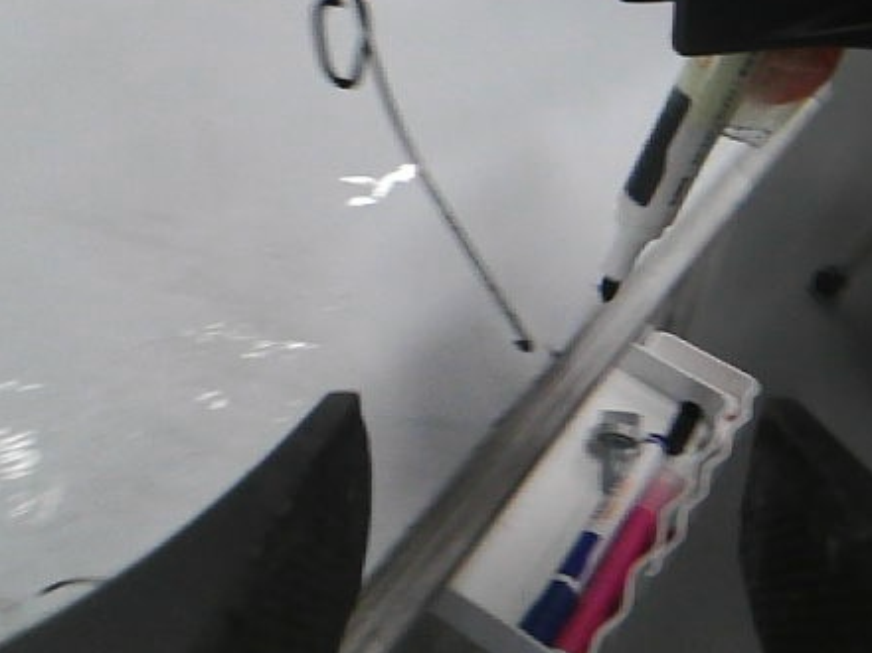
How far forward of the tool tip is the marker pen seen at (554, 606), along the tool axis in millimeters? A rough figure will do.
~260 millimeters.
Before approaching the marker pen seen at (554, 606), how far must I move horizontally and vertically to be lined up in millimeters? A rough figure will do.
2 millimeters left / 270 millimeters down.
